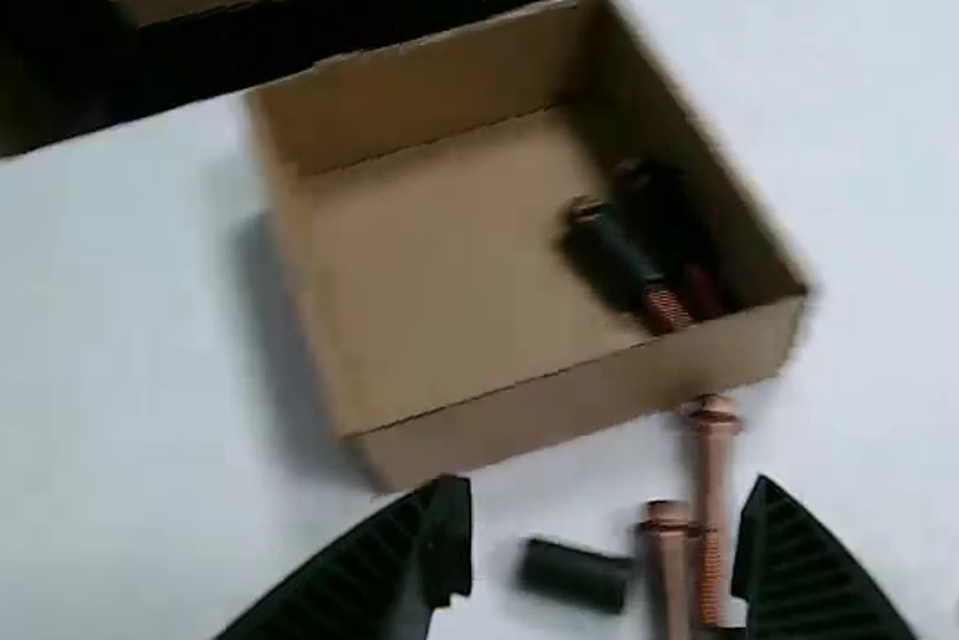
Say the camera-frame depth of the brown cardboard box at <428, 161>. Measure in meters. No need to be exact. 0.35 meters.
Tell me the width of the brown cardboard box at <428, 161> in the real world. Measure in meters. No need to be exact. 0.15 meters.
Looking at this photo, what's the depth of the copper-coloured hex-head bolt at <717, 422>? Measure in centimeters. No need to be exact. 27 centimeters.
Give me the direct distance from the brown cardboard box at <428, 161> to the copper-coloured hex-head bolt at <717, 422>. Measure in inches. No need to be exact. 7 inches.
